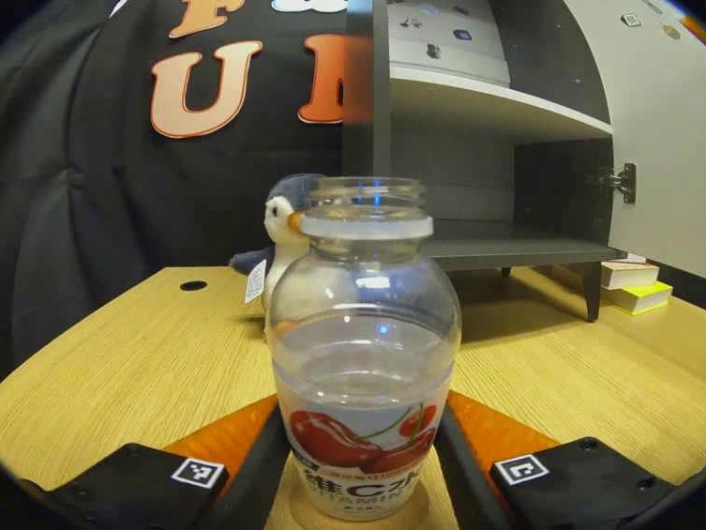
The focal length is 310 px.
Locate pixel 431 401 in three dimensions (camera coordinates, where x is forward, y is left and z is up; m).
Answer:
(0.090, -0.026, -0.052)

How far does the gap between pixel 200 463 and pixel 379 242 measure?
10.0 centimetres

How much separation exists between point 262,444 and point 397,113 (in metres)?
0.416

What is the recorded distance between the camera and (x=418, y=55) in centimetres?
42.5

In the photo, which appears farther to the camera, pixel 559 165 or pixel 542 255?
pixel 559 165

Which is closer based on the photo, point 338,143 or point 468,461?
point 468,461

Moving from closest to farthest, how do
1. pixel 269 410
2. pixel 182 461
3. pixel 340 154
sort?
pixel 182 461, pixel 269 410, pixel 340 154

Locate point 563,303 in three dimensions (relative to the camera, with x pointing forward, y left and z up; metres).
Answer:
(0.417, -0.360, -0.076)

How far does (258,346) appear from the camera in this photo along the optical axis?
13.13 inches

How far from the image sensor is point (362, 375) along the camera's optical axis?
84 millimetres

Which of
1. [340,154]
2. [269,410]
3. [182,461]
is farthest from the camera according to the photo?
[340,154]

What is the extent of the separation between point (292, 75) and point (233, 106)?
0.511ft

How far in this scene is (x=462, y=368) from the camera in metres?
0.290

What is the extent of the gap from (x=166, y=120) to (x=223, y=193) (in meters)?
0.280

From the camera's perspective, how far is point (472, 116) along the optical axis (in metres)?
0.334

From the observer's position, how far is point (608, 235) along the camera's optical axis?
300mm

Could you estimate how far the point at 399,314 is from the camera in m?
0.085

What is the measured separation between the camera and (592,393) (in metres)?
0.204

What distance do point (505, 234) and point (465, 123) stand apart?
7.65 inches

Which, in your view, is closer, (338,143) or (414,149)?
(414,149)

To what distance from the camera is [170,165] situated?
583 mm

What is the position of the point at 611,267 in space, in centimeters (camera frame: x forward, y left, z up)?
(35.4, -42.3, -0.7)

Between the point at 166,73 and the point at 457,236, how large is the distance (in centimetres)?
81.5
